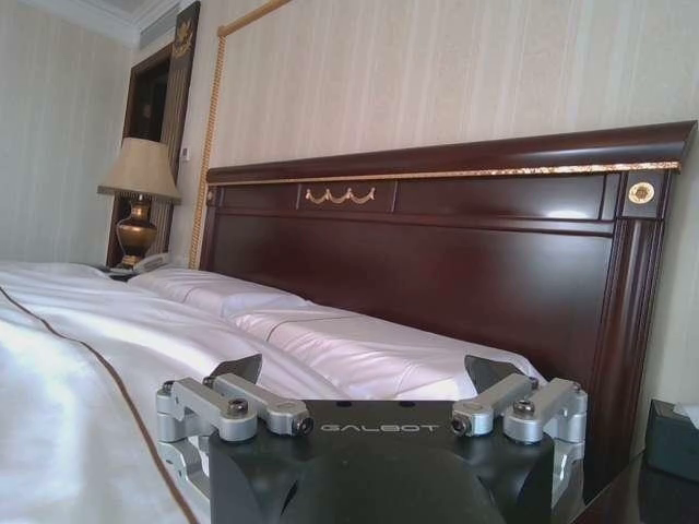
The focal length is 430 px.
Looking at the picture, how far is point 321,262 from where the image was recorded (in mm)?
1551

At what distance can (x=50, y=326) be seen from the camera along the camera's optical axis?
0.60 meters

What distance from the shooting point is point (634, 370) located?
0.84m

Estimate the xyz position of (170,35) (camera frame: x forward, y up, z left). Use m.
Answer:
(2.884, 1.572, 1.176)

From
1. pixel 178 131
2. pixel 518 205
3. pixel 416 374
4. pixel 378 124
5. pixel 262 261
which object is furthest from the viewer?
pixel 178 131

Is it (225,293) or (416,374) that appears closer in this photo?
(416,374)

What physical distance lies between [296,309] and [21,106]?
3049mm

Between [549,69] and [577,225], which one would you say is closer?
[577,225]

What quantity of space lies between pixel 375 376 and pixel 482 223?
562 mm

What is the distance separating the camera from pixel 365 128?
149.8 centimetres

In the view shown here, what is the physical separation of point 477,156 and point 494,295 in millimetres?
362

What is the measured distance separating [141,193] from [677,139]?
226.0cm

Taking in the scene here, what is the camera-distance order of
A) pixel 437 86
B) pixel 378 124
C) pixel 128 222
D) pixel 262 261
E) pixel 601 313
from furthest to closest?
pixel 128 222
pixel 262 261
pixel 378 124
pixel 437 86
pixel 601 313

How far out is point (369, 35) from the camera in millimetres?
1520

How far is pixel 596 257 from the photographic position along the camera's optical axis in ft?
3.01

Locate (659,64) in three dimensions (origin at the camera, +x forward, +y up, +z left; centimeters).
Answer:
(90.3, 43.0, -67.2)

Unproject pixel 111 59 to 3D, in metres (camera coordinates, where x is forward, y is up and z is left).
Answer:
(3.326, 1.625, 1.819)

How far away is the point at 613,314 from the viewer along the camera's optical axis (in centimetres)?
87.1

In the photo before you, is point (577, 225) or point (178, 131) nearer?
point (577, 225)

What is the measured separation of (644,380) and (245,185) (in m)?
1.62

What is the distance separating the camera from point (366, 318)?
118.2 centimetres

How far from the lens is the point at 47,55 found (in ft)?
9.99

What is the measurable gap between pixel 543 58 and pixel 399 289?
72.3 cm
